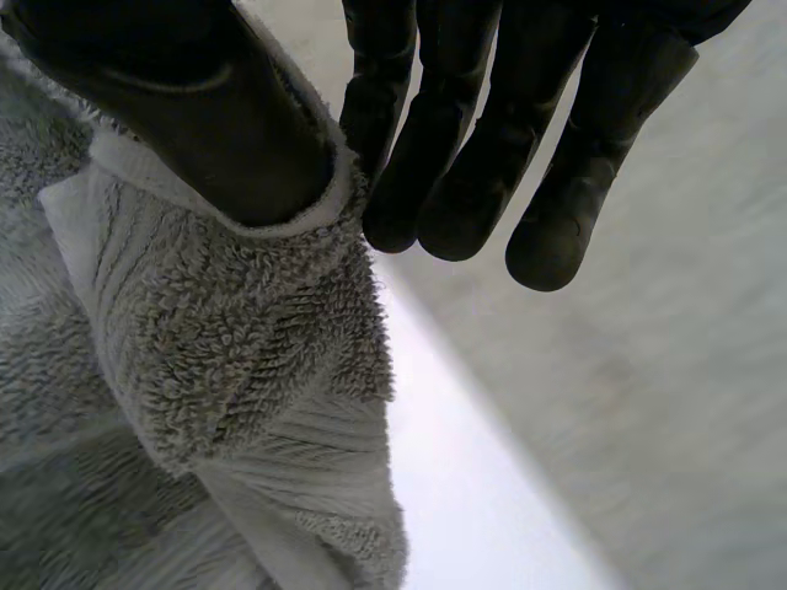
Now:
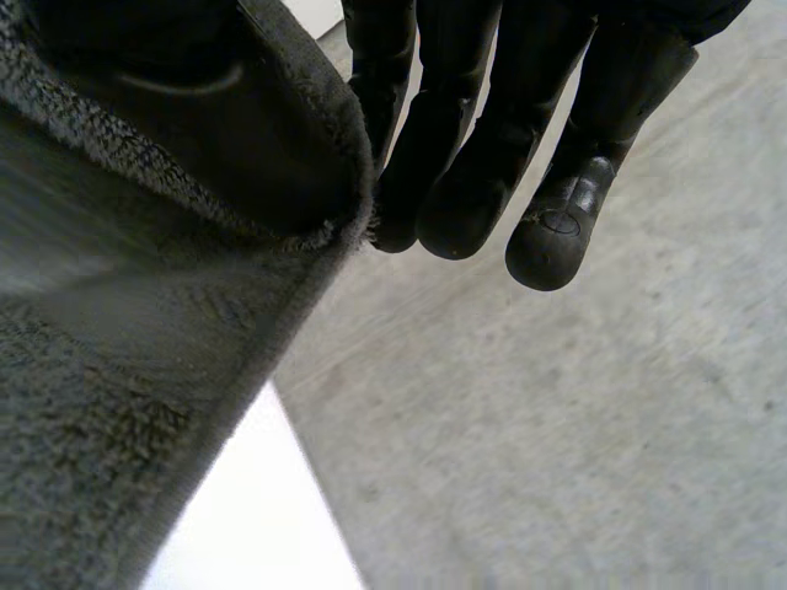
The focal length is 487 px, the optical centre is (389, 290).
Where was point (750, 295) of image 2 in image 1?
out of view
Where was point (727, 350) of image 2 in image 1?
out of view
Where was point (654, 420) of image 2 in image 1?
out of view
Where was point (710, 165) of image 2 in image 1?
out of view
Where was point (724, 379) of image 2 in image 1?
out of view
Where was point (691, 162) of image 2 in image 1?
out of view
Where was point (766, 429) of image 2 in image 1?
out of view
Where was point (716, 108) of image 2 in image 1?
out of view
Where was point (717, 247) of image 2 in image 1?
out of view
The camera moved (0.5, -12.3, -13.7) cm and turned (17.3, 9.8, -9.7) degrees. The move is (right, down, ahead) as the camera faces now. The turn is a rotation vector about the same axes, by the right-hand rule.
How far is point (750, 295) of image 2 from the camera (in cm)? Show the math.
Same point in image 1: out of view, so can't triangulate
Estimated depth ≈ 62.6 cm
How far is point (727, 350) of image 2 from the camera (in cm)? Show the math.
Same point in image 1: out of view, so can't triangulate
Estimated depth ≈ 62.1 cm
